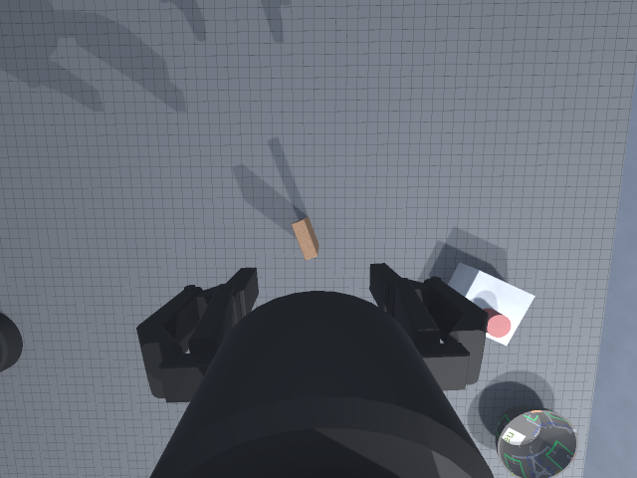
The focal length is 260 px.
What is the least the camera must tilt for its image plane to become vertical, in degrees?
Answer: 83
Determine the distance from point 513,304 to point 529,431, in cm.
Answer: 21
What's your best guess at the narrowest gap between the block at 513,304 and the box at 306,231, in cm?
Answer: 17
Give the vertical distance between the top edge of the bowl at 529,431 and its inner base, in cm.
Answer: 3
